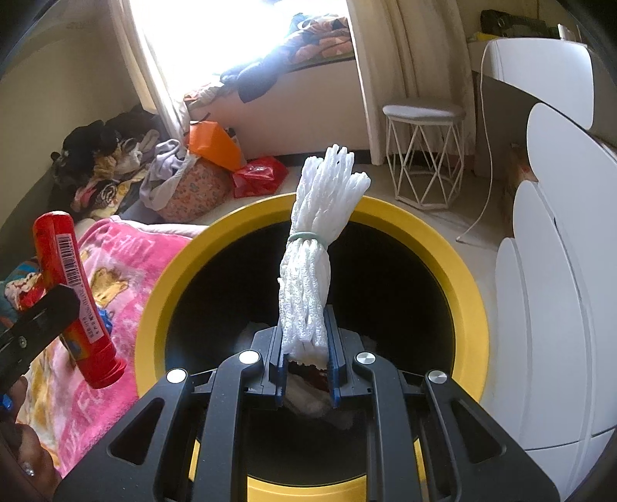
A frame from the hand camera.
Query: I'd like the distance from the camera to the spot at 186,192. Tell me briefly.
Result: The z-distance from the camera to the spot at 186,192 is 128.3 centimeters.
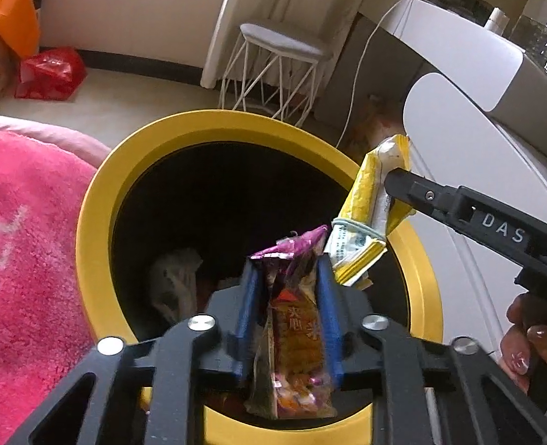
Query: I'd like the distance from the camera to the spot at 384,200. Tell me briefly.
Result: The z-distance from the camera to the spot at 384,200 is 16.7 centimeters.
